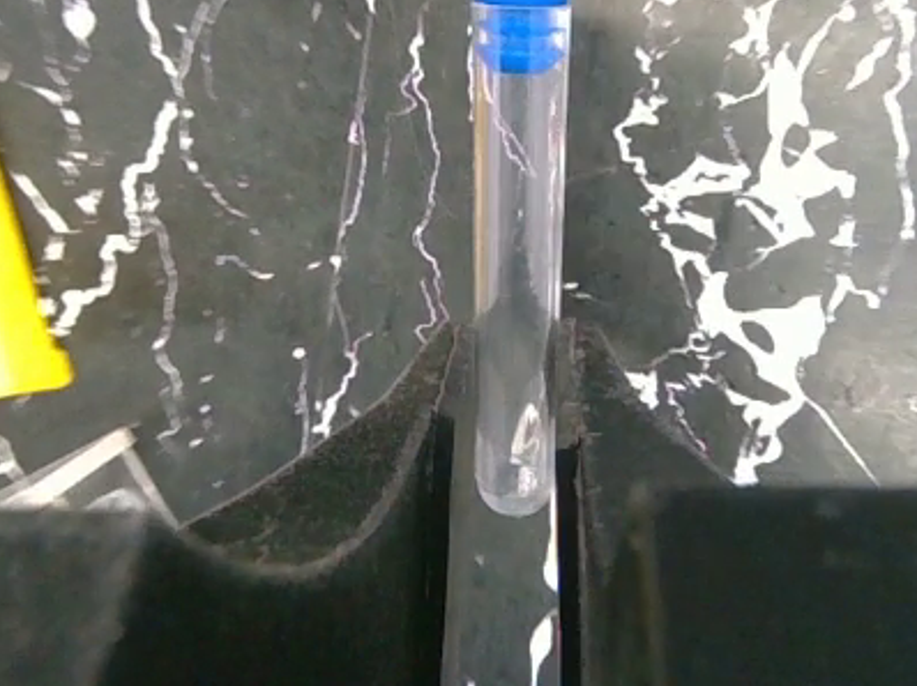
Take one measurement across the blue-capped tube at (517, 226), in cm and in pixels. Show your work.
Actual size ≈ 1.2 cm
Endpoints: (476, 226), (562, 227)
Size in the image = sqrt((562 - 476)^2 + (227 - 226)^2) = 86 px
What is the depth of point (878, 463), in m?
0.224
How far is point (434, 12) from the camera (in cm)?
21.8
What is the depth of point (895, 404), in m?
0.221
